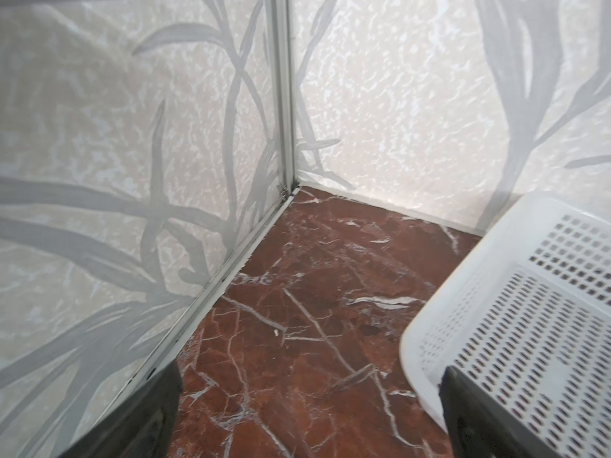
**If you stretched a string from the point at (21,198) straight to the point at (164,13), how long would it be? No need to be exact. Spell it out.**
Twenty-one centimetres.

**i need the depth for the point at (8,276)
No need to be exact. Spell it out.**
Twenty-two centimetres.

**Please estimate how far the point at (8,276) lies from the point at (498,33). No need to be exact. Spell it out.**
Fifty-six centimetres.

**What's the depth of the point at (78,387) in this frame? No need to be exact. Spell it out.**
Twenty-nine centimetres.

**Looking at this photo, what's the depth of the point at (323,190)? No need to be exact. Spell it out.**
Fifty-six centimetres.

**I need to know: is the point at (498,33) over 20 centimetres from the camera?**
Yes.

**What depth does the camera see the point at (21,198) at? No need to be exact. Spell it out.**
Twenty-one centimetres.

